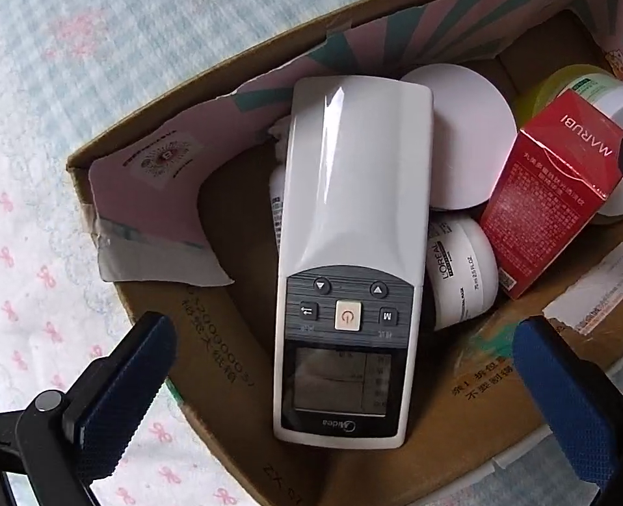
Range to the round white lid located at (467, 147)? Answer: Approximately 0.166 metres.
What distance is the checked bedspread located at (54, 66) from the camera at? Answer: It's 0.213 metres away.
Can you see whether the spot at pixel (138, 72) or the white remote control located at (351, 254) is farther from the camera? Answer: The spot at pixel (138, 72) is deeper.
